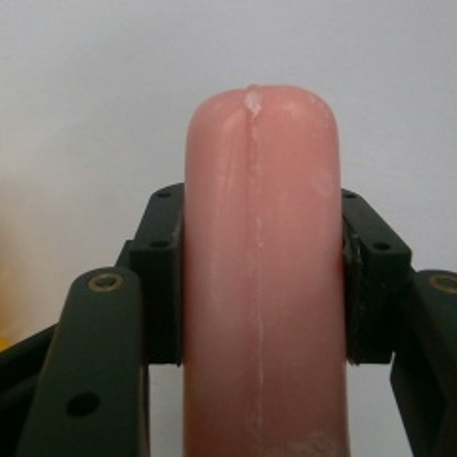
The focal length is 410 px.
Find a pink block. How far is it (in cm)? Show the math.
Position in the image: (263, 282)
Edges: (185, 272), (341, 270)
Size in pixels = √((341 − 185)² + (272 − 270)²) = 156 px
Physical size ≈ 3.0 cm
Distance from the camera = focal length × physical size ÷ size in pixels = 410 × 3.0 ÷ 156 = 7.9 cm
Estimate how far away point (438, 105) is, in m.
0.22
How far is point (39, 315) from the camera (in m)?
0.18
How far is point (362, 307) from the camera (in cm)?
7.8
